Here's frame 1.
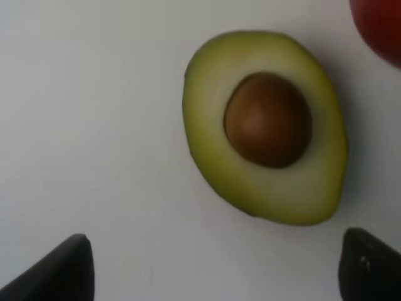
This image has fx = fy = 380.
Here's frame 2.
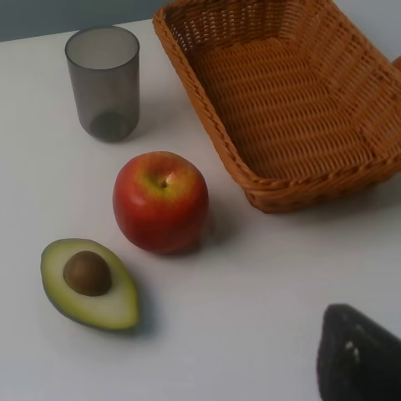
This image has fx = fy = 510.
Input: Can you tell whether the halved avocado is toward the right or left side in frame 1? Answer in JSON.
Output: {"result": "right"}
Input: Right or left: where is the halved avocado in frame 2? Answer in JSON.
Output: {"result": "left"}
